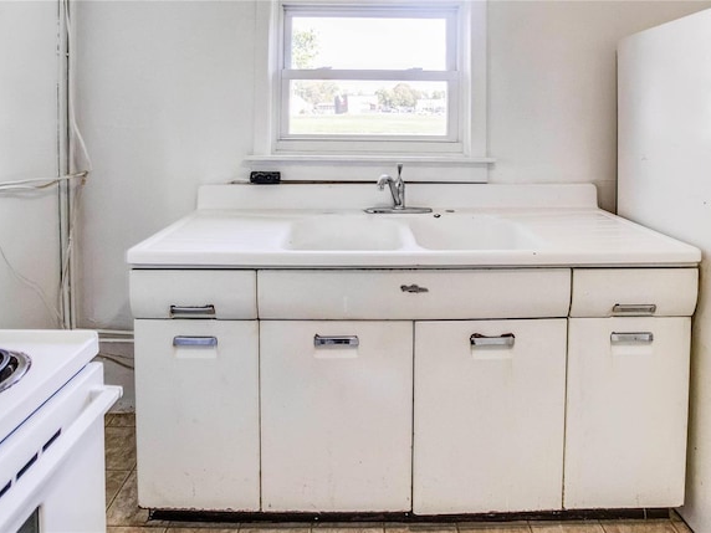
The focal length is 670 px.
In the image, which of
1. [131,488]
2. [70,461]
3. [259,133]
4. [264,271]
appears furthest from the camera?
[259,133]

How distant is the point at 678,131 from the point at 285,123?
4.50ft

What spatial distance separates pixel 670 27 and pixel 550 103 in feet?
1.81

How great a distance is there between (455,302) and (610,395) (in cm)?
50

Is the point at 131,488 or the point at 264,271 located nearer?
the point at 264,271

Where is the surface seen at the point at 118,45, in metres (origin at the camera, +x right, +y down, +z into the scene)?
(-0.86, -0.81, 2.42)

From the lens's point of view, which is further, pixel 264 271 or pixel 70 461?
pixel 264 271

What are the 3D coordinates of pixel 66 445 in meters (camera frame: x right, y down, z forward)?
(-0.37, 0.23, 0.86)

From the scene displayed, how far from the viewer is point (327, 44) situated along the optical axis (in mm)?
2588

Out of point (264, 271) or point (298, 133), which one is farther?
point (298, 133)

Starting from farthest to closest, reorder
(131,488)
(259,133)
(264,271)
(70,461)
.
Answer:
(259,133) → (131,488) → (264,271) → (70,461)

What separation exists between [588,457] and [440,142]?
1.30 m

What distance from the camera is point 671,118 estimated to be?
1987 mm

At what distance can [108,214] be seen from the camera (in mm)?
2491

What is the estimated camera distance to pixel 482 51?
97.3 inches

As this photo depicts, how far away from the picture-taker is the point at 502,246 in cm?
229

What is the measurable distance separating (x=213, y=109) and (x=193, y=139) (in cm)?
13

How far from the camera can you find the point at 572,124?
98.7 inches

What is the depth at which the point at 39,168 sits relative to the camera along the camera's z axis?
2302mm

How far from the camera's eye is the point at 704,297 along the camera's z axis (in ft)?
5.88

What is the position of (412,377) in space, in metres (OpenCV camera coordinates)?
(0.15, 0.29, 1.78)

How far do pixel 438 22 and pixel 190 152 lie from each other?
108 cm

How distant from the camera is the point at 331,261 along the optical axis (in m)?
1.71
